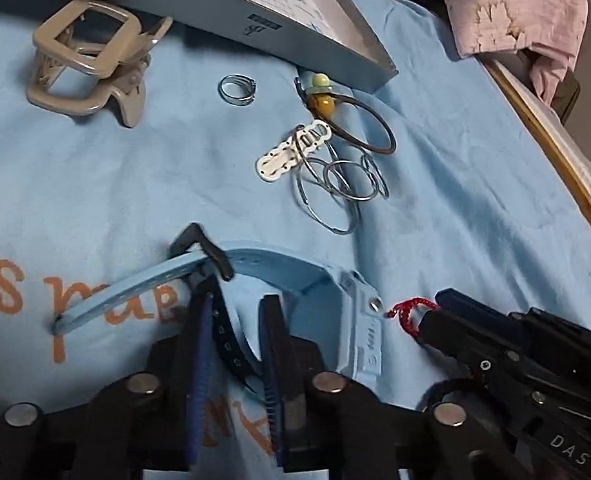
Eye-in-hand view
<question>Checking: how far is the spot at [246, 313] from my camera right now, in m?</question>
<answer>0.126 meters</answer>
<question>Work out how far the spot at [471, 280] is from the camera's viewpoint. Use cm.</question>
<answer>23.4 centimeters</answer>
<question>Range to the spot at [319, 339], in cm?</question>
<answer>12.9 centimeters</answer>
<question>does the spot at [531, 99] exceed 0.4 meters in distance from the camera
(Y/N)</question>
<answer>Y</answer>
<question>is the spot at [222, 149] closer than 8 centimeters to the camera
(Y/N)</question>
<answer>N</answer>
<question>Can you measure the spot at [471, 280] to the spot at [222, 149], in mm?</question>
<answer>171 millimeters</answer>
